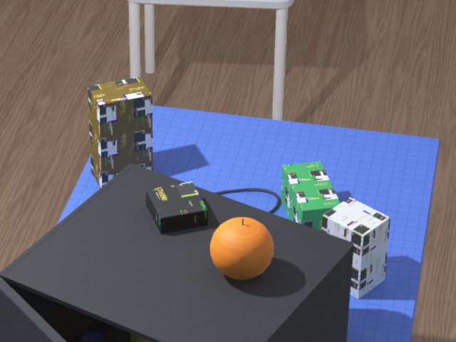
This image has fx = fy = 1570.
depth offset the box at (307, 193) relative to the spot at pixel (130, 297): 0.47 metres
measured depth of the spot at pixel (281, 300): 2.04 metres
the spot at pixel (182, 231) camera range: 2.16 metres
